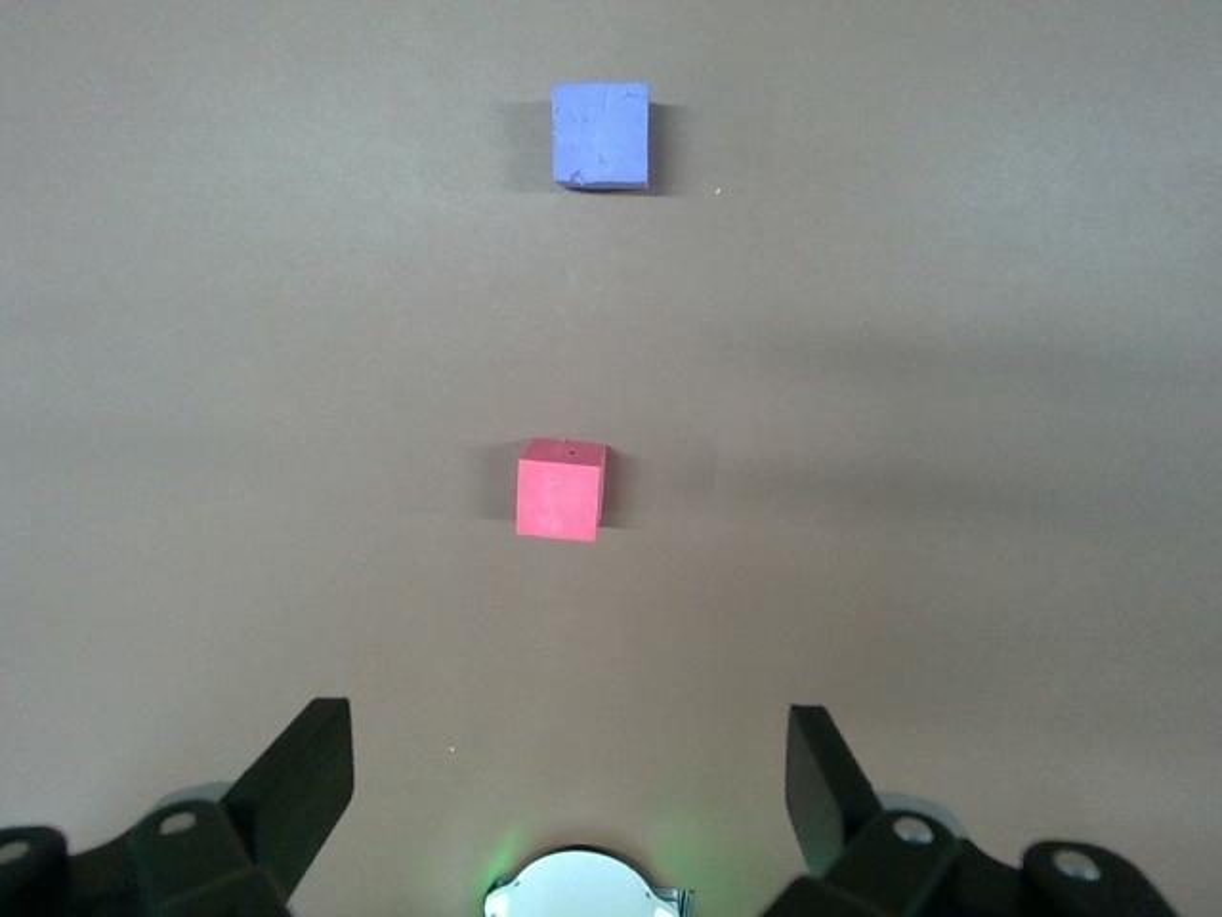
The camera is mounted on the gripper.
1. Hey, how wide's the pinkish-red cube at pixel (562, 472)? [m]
Around 0.061 m across.
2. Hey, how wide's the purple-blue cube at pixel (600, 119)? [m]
Around 0.060 m across.
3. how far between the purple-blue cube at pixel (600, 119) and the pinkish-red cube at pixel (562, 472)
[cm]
It comes to 23.7 cm.
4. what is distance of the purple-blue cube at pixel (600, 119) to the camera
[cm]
The purple-blue cube at pixel (600, 119) sits about 46.8 cm away.
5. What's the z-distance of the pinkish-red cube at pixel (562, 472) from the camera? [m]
0.536 m from the camera.
